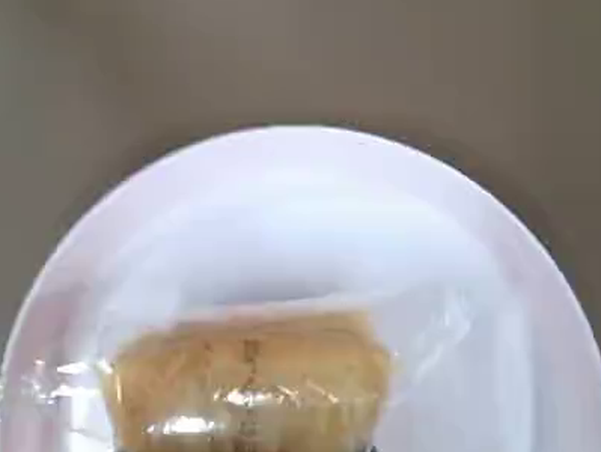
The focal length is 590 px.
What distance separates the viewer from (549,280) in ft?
0.564

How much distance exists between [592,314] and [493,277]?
38 millimetres

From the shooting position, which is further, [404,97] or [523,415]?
[404,97]

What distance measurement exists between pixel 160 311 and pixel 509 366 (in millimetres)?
111

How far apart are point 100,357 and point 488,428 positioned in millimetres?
124

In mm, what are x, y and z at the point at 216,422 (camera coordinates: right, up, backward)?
(-16, -38, -112)

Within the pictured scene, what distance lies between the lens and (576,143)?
197 millimetres

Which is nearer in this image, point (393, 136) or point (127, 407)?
point (127, 407)

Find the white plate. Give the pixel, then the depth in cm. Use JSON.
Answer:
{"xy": [527, 366], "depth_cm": 17.4}

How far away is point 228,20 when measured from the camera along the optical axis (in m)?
0.214

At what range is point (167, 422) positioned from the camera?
11.2 centimetres

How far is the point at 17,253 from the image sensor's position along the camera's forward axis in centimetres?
20.5

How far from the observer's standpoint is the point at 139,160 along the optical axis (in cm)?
20.7

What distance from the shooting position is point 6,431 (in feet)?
0.590

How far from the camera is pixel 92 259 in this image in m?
0.189

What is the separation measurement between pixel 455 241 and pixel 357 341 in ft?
0.215

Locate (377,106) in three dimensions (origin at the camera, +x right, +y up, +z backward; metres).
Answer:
(0.027, 0.042, -0.204)

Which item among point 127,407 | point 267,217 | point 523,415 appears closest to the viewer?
point 127,407
